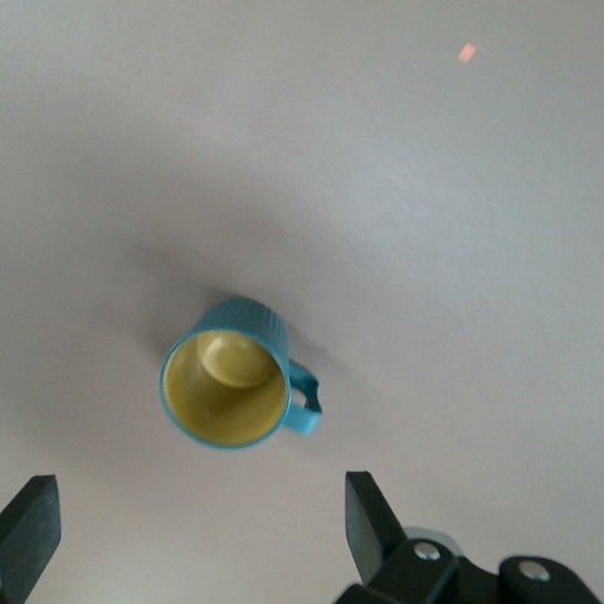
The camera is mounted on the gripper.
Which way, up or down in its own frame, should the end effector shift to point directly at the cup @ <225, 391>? down
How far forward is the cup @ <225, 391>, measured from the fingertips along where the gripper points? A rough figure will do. 20 cm
